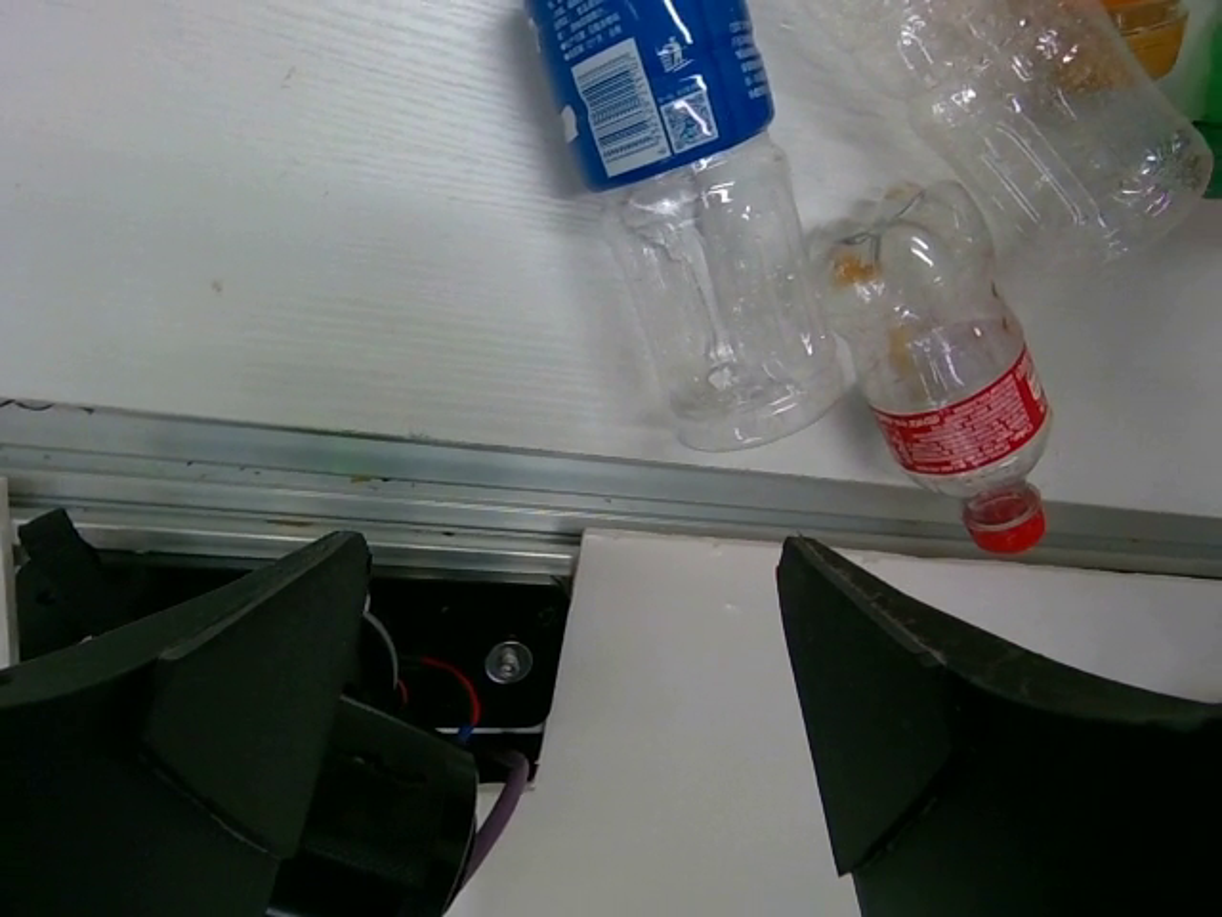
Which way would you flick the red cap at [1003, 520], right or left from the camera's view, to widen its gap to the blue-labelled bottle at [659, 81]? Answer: right
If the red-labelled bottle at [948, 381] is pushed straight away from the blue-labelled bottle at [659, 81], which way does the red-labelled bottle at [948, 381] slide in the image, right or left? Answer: right
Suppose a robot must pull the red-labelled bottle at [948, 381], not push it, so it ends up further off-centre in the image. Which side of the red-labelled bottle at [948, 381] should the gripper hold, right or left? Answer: right
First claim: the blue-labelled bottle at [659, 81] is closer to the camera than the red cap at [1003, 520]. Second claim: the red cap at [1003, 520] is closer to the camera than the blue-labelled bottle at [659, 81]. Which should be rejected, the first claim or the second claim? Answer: the second claim
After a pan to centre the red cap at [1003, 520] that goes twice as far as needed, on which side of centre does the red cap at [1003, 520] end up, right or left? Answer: left
